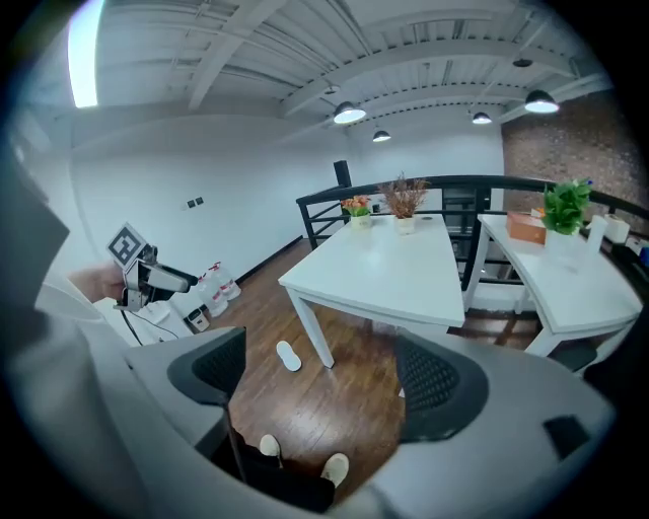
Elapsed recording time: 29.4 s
Depth order question: does the wooden floor @ (x=336, y=395) come after the surface at (x=303, y=186) going away from the camera? Answer: Nope.
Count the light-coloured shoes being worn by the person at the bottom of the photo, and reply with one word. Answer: Two
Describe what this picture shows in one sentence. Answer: A fisheye view of a white-walled room with a wooden floor, white tables holding plants, dark chairs, a black railing and a hand-held device with a square marker on the left.
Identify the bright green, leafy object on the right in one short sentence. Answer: It is a potted plant in a white pot.
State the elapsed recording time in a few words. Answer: 29.4 seconds
